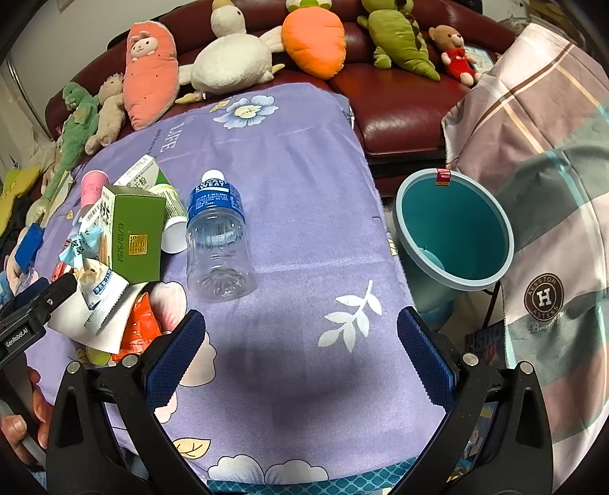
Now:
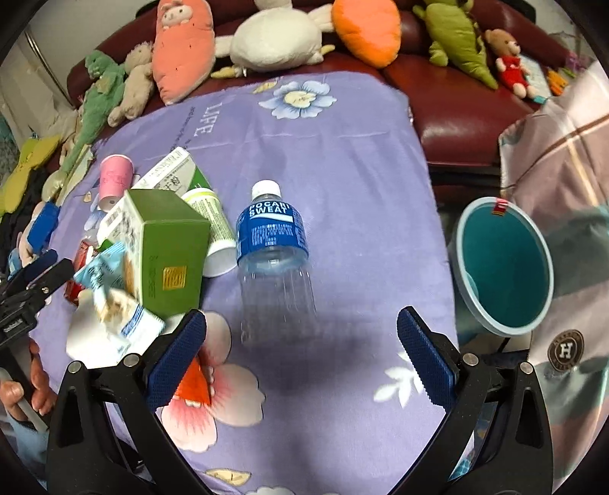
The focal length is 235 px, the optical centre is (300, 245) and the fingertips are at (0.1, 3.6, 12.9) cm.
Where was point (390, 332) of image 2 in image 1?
[327, 281]
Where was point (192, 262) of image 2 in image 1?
[152, 232]
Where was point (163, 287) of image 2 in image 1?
[129, 252]
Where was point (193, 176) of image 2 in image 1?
[157, 177]
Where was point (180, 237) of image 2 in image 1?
[142, 207]
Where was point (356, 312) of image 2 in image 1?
[292, 265]
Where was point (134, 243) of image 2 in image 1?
[107, 217]
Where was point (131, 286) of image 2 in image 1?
[105, 256]
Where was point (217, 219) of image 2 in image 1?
[174, 203]
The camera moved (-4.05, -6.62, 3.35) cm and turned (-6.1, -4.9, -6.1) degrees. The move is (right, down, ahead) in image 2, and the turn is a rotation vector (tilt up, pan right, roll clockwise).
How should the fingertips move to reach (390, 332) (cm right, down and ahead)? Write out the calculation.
In image 1: (327, 281)
Lens distortion: too large to triangulate
Depth by eye ≈ 19.4 cm
Right of the camera ≈ 8.3 cm
Down from the camera ≈ 8.0 cm
From the fingertips = (right, down, depth) − fingertips = (8.3, 8.0, 19.4) − (0.1, 3.6, 12.9) = (8.2, 4.4, 6.5) cm
Between the fingers? no
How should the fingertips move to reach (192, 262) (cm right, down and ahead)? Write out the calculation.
In image 1: (152, 232)
Lens distortion: too large to triangulate
Depth by eye ≈ 18.5 cm
Right of the camera ≈ -9.3 cm
Down from the camera ≈ 1.5 cm
From the fingertips = (right, down, depth) − fingertips = (-9.3, 1.5, 18.5) − (0.1, 3.6, 12.9) = (-9.4, -2.1, 5.6) cm
Between the fingers? no
